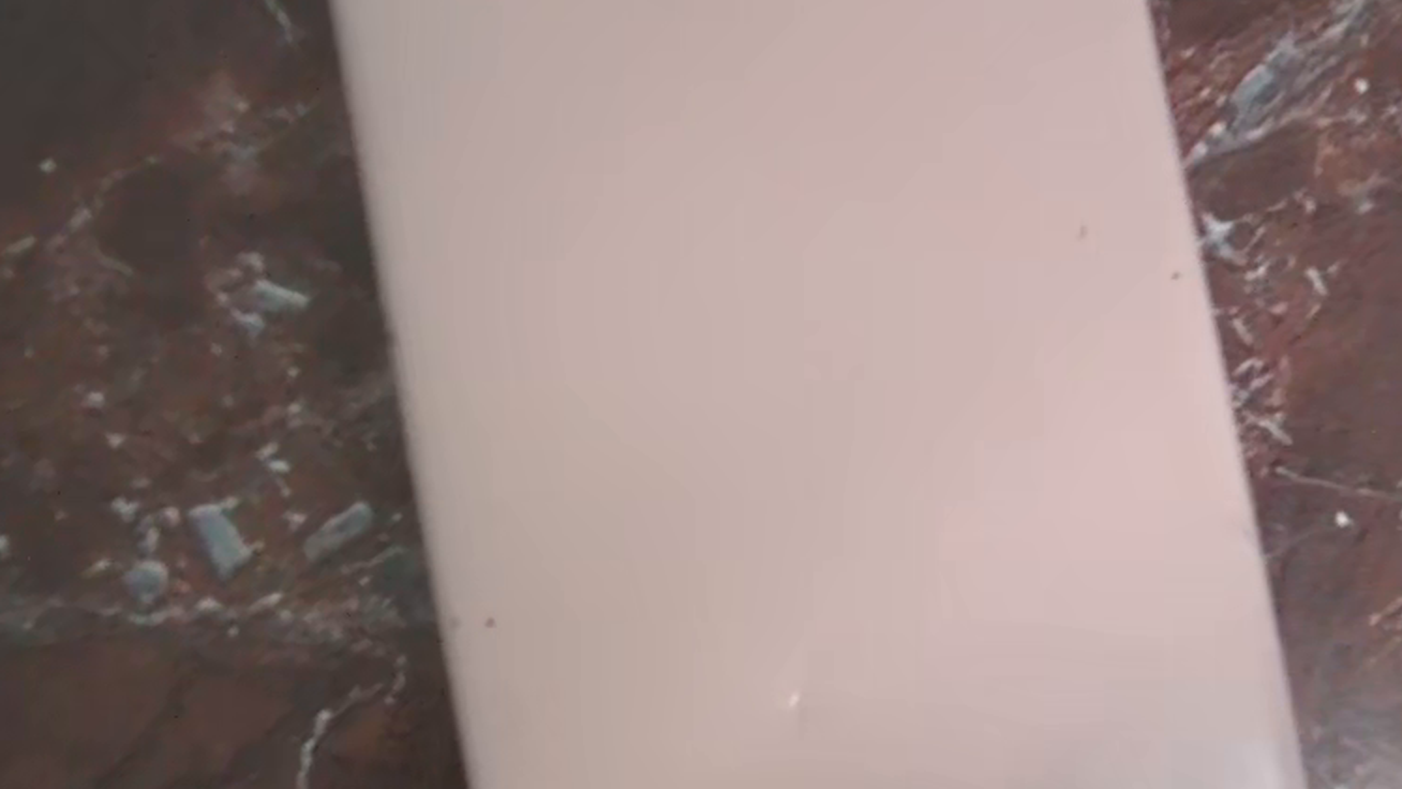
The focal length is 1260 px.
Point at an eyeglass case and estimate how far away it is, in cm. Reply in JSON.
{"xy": [778, 298], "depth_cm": 10.3}
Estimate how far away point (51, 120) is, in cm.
13.1
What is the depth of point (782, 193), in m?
0.10
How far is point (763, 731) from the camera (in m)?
0.10
